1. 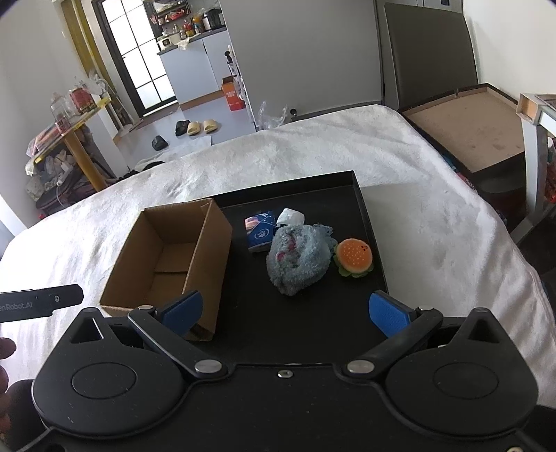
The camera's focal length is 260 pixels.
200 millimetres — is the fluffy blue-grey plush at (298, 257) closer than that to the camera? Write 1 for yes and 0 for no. 0
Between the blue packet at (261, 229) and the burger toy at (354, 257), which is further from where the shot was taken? the blue packet
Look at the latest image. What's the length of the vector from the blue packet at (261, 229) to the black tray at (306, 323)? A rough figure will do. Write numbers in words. one hundred fifty-seven millimetres
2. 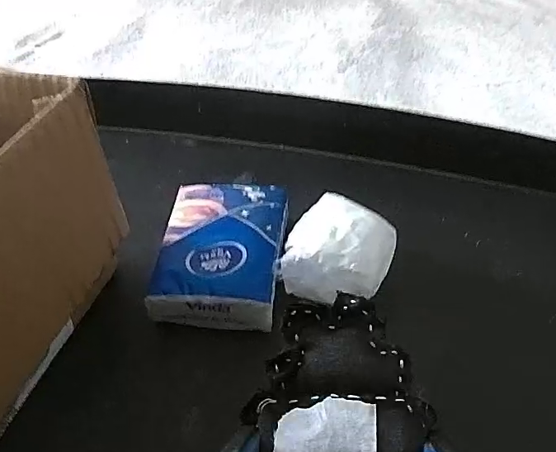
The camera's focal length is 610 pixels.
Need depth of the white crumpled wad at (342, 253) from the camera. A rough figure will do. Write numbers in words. two hundred fifteen millimetres
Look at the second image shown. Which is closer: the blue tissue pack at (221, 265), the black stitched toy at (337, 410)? the black stitched toy
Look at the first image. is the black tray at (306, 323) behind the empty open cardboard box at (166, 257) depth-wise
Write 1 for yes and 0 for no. 0
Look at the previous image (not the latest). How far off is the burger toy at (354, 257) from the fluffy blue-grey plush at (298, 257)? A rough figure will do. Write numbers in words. sixty-nine millimetres
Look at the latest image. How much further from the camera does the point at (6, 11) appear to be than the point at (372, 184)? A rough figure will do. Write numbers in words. two hundred nineteen millimetres
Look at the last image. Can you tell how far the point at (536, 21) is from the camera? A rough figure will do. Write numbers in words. four hundred twenty-seven millimetres
